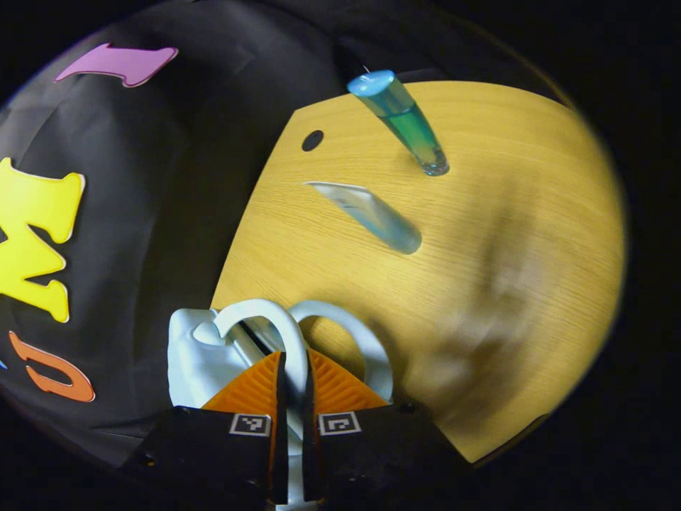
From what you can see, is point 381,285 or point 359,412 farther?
point 381,285

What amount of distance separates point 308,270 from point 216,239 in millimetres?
219

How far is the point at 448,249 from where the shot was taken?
0.183m

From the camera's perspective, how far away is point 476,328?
15.0 cm

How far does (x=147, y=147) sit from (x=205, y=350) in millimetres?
364

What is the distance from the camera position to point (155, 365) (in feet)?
1.023

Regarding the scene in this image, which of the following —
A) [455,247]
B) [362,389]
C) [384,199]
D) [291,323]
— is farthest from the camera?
[384,199]

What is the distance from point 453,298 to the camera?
169mm

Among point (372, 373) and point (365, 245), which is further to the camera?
point (365, 245)

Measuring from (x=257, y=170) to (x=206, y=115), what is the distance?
0.548 ft

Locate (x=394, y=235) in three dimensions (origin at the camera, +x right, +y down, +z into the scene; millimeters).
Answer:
(41, -17, 168)

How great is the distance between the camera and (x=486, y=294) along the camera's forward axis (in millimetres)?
153

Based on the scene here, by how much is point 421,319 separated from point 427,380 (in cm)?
6.3

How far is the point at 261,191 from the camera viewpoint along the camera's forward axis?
0.383 meters

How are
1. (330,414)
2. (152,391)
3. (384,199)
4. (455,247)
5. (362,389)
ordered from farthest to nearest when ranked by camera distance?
1. (152,391)
2. (384,199)
3. (455,247)
4. (362,389)
5. (330,414)

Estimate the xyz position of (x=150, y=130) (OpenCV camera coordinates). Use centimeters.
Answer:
(-29.5, -24.3, 21.0)

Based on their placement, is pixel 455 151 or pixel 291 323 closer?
pixel 291 323

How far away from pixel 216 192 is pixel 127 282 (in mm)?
251

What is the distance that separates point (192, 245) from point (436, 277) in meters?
0.379

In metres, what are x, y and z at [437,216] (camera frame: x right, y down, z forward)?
(0.092, -0.041, 0.196)

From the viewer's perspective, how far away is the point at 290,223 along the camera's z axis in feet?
1.048

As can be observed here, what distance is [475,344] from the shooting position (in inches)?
5.72

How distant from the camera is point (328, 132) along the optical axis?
12.81 inches
